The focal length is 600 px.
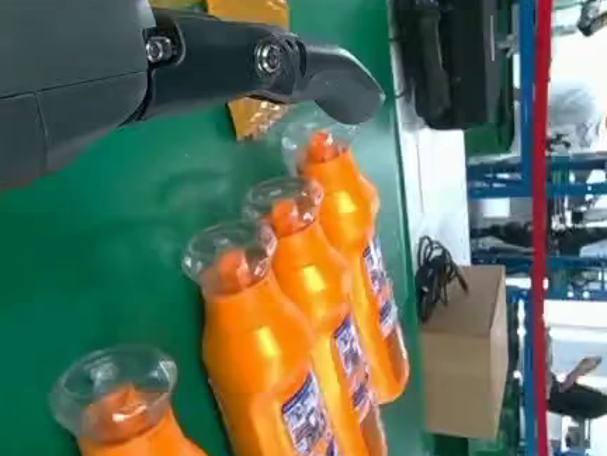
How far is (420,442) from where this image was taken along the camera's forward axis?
1.07m

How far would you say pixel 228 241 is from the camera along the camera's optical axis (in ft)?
1.29

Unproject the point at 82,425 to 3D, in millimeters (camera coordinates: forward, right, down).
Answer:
(280, -108, 97)

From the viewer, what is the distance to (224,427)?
45.7 cm

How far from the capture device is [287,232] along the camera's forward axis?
461 millimetres

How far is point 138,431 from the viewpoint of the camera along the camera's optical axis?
0.29m

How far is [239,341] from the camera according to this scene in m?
0.40

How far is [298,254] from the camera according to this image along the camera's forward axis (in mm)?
463

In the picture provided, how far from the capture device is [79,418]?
27.9 cm

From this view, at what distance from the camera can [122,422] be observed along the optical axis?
28.2cm
